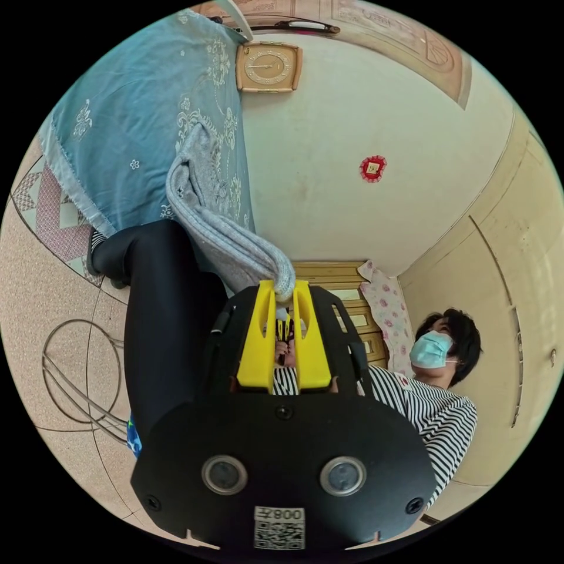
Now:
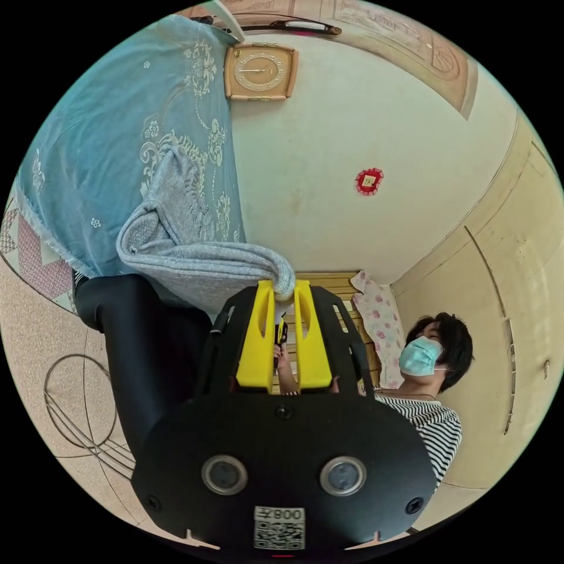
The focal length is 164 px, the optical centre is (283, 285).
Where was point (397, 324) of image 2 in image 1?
[404, 313]
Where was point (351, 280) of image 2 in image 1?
[358, 269]
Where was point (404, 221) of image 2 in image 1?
[409, 209]
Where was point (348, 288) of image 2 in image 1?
[356, 276]
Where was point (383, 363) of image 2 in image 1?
[391, 352]
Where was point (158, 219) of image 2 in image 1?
[189, 173]
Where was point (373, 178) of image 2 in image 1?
[377, 165]
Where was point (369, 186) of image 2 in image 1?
[374, 173]
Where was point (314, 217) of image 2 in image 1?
[321, 203]
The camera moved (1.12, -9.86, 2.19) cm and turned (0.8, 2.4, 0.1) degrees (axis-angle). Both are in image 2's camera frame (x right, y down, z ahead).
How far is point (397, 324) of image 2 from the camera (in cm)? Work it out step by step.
Same point in image 1: (404, 313)
Lens distortion: too large to triangulate
Depth ≈ 154.1 cm
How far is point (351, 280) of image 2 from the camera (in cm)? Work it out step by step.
Same point in image 1: (358, 269)
Lens distortion: small
With the camera's turn undone = (358, 269) rotated by (-0.8, -2.4, -0.1) degrees = (350, 271)
Shift in y = 271 − 280 = -9 px, too small to triangulate
Depth ≈ 171.8 cm
